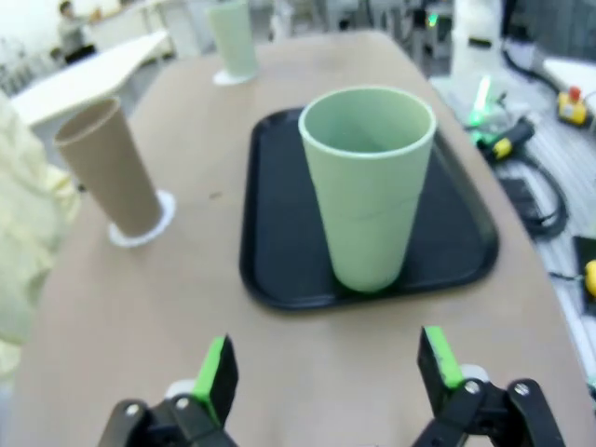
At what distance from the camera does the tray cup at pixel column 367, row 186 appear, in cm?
About 19.0cm.
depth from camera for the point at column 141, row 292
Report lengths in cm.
About 33.5cm.
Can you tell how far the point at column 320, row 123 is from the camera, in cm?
About 22.8cm.
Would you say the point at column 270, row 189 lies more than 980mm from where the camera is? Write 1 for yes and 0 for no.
0
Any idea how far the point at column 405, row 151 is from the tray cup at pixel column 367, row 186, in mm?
About 30mm.
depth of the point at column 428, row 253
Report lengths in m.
About 0.318m.
